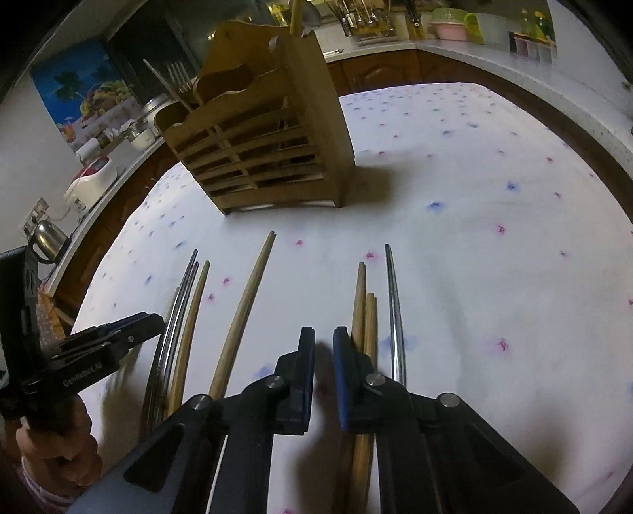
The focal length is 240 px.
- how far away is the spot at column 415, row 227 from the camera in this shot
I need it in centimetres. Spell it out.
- fifteen centimetres
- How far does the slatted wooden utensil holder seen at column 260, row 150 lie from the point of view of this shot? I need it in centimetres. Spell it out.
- sixteen centimetres
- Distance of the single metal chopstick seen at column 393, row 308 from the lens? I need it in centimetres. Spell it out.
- twelve centimetres
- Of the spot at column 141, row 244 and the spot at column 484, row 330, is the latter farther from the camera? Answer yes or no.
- no
